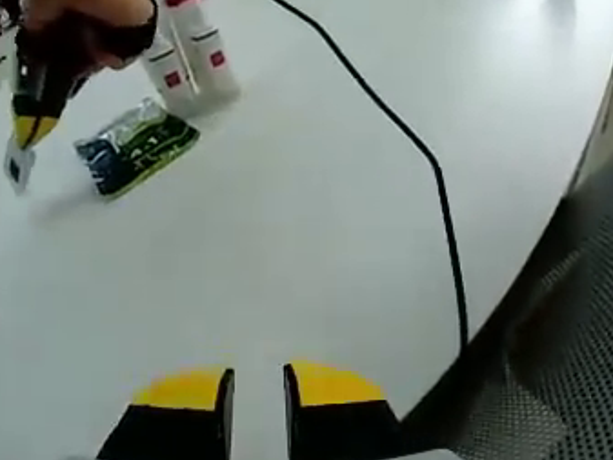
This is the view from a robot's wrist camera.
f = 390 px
What depth does the camera see point <388, 17> at in centimetres?

approx. 49.0 cm

Could you check which is nearer to the camera, point <39, 77> or point <88, 382>?

point <88, 382>

Depth estimate for point <435, 302>, please. Report lengths in centimetres.

approx. 20.6 cm

If you measured straight from point <579, 128> to point <259, 182> with a ruler, what would you get in centimetres?

approx. 29.3 cm

